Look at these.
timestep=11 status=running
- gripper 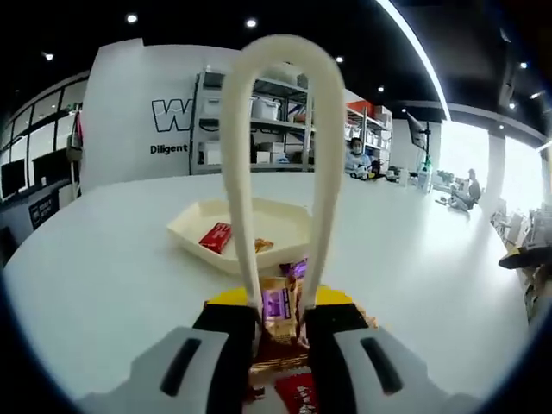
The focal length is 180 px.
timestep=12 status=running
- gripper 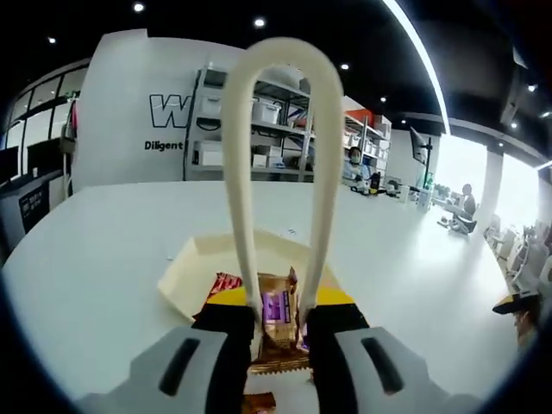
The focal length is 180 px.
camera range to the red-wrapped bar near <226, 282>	0.185 m
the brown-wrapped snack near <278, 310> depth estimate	0.100 m
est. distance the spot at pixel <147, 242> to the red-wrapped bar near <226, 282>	0.187 m
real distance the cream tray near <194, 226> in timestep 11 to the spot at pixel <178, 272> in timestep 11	0.101 m
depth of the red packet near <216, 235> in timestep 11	0.221 m
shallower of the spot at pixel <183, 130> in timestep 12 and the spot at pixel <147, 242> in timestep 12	The spot at pixel <147, 242> in timestep 12
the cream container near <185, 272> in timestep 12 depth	0.194 m
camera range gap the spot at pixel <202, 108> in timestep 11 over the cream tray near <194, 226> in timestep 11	1.376 m
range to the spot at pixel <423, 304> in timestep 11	0.131 m
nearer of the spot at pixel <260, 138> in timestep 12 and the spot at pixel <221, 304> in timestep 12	The spot at pixel <221, 304> in timestep 12
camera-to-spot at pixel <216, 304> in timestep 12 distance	0.080 m
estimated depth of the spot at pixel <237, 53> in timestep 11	1.991 m
